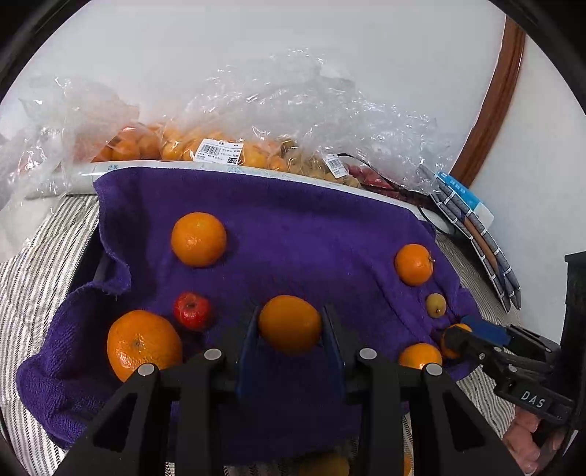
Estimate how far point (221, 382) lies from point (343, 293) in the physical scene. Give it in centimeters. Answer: About 13.1cm, straight-line.
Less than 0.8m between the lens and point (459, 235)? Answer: Yes
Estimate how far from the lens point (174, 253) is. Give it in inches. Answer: Close to 5.9in.
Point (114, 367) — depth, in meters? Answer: I'd estimate 0.071m.
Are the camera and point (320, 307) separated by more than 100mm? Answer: Yes
